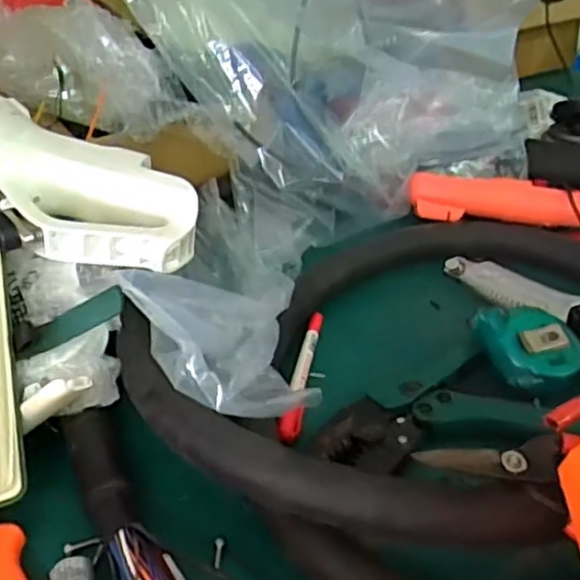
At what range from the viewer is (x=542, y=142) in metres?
0.804

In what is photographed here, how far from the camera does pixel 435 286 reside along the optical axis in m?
0.606

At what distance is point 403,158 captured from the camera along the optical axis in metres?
0.686

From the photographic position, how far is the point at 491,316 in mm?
500

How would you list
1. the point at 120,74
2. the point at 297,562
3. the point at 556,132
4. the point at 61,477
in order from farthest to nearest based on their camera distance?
the point at 556,132, the point at 120,74, the point at 61,477, the point at 297,562

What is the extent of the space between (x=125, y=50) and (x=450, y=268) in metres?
0.340

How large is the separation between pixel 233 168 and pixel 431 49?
222mm

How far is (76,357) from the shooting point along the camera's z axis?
1.512 ft

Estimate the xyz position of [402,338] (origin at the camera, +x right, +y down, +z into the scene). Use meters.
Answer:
(0.089, 0.039, 0.545)

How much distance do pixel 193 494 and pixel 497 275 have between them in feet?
0.998

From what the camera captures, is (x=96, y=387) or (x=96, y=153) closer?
(x=96, y=387)

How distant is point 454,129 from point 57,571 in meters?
0.518

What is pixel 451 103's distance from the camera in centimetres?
65.7

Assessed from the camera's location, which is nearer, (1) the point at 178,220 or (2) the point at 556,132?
(1) the point at 178,220

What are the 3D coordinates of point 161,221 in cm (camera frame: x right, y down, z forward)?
(-9.7, -5.1, 51.2)

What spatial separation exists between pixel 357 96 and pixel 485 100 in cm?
12.2

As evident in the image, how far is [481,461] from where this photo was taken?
36.1 centimetres

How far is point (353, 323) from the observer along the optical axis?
1.901ft

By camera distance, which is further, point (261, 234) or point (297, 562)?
point (261, 234)

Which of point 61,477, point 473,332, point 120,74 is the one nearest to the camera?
point 61,477

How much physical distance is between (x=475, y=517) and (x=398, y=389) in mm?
133

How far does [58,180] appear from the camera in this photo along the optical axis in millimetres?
514

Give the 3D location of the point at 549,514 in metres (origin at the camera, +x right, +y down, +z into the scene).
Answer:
(0.132, 0.114, 0.352)
